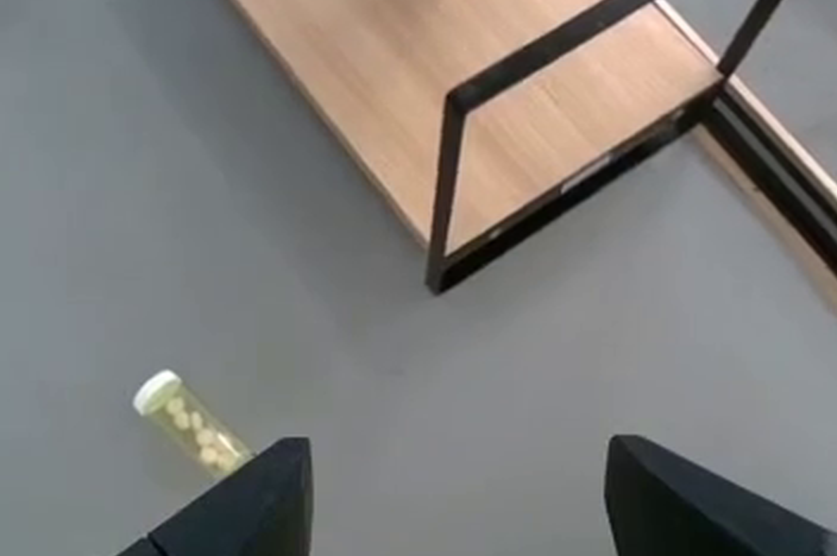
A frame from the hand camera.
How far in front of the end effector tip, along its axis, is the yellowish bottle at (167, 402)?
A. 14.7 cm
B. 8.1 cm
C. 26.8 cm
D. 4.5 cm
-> C
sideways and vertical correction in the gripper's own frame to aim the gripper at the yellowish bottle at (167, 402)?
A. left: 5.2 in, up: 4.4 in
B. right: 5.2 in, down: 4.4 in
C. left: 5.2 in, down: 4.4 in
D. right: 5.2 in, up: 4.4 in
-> C
